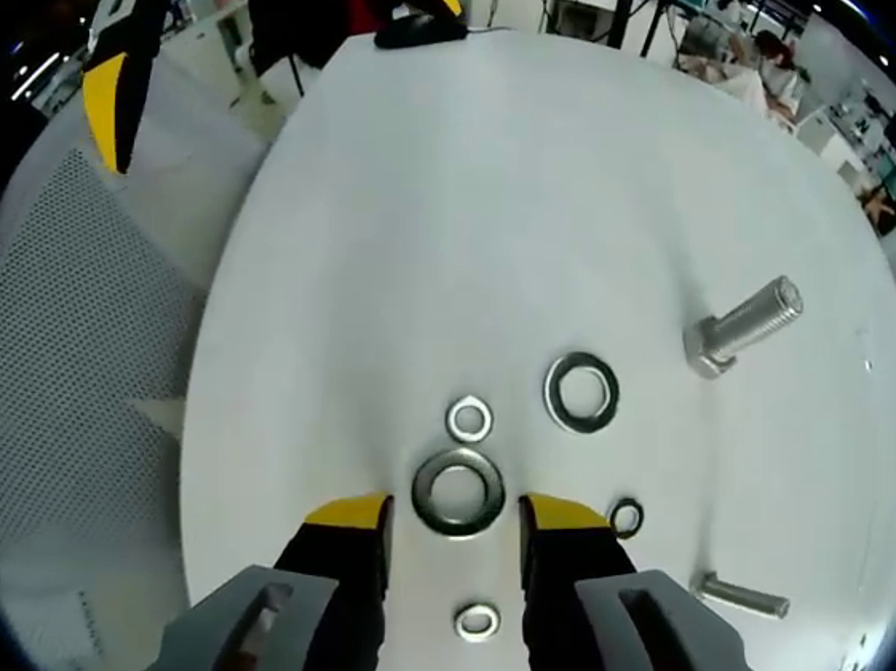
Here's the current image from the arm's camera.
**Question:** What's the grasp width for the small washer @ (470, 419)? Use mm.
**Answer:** 18 mm

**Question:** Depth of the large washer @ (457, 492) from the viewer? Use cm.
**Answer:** 12.0 cm

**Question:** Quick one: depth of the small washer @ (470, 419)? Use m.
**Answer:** 0.130 m

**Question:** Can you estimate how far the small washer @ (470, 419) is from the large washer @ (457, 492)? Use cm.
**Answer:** 2.9 cm

